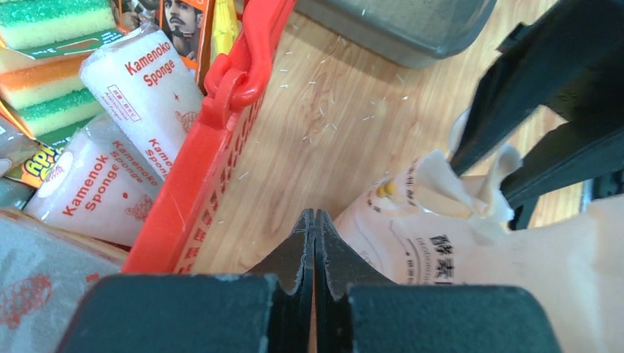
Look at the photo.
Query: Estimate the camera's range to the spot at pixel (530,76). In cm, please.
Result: 13.7 centimeters.
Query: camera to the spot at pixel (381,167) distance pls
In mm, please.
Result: 379 millimeters.
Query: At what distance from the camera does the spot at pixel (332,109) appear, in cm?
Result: 38.6 centimeters.
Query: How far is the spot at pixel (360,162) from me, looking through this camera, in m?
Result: 0.376 meters.
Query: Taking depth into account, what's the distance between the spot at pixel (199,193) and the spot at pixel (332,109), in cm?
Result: 29.7 centimeters.
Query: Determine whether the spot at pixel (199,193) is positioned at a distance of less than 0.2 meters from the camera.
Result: Yep.
